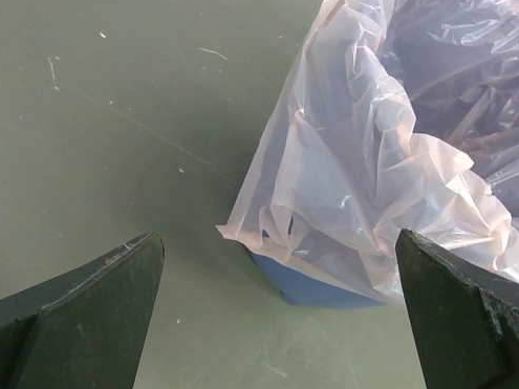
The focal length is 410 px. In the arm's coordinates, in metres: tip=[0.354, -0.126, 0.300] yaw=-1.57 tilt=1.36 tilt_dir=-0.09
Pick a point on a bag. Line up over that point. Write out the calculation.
Bag: pixel (435, 114)
Where the gripper would land: (156, 335)
Error right in the image ≈ 0.213 m
Error up in the image ≈ 0.196 m
Image right, in the arm's axes = (cos(yaw), sin(yaw)) = (cos(-1.57), sin(-1.57)) = (0.001, -1.000)
Image up, in the arm's axes = (-sin(yaw), cos(yaw)) = (1.000, 0.001)
Move = error right × image right + error up × image up = 0.213 × (0.001, -1.000) + 0.196 × (1.000, 0.001) = (0.196, -0.213) m
Target = tip + move = (0.354, -0.126) + (0.196, -0.213) = (0.550, -0.339) m
Distance to move = √(0.196² + (-0.213)²) = 0.289 m
Lined up to begin with (within 0.02 m)? 0.289 ≥ 0.02, so no
